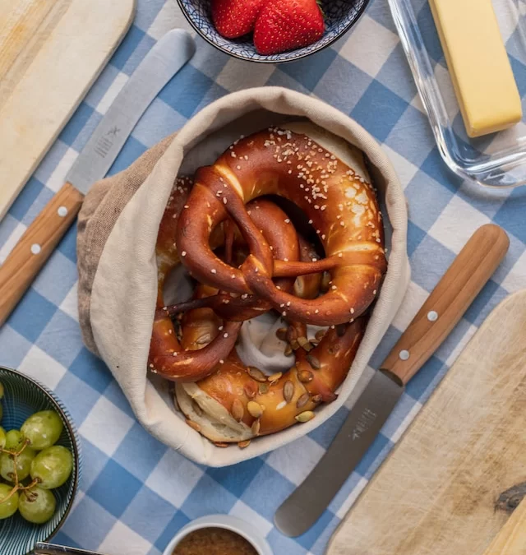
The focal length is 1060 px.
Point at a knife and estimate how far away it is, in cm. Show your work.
Location: (395, 376)
Edges: (287, 534), (499, 228)
Span in the image = sqrt((499 - 287)**2 + (534 - 228)**2) = 372 px
Real span ~ 22.5 cm
Distance from the camera = focal length * real span / span in the image = 1060 * 22.5 / 372 = 64.1 cm
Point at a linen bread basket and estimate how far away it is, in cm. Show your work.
Location: (136, 268)
Edges: (117, 380), (320, 104)
Span in the image = sqrt((320 - 117)**2 + (380 - 104)**2) = 343 px
Real span ~ 19.6 cm
Distance from the camera = focal length * real span / span in the image = 1060 * 19.6 / 343 = 60.6 cm
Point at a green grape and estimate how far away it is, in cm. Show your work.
Location: (52, 466)
Edges: (39, 484), (66, 449)
Span in the image = sqrt((66 - 39)**2 + (484 - 449)**2) = 44 px
Real span ~ 2.6 cm
Distance from the camera = focal length * real span / span in the image = 1060 * 2.6 / 44 = 62.6 cm
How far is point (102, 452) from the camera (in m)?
0.670
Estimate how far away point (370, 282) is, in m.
0.590
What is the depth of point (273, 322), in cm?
64.7
